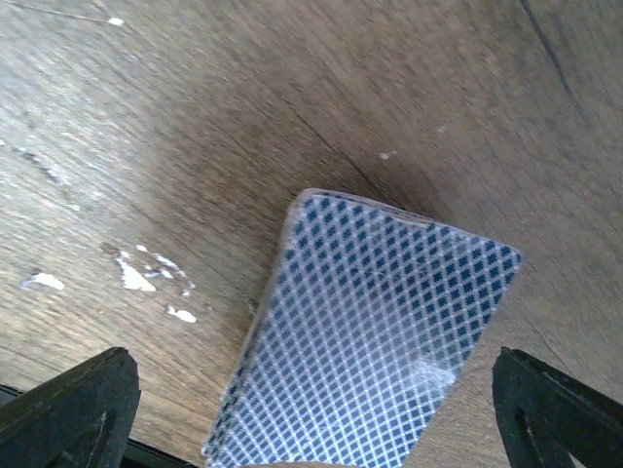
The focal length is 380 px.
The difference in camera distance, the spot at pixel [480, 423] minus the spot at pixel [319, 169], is 0.060 metres.
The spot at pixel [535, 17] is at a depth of 0.100 metres.
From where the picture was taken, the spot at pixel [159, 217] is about 0.112 metres away.
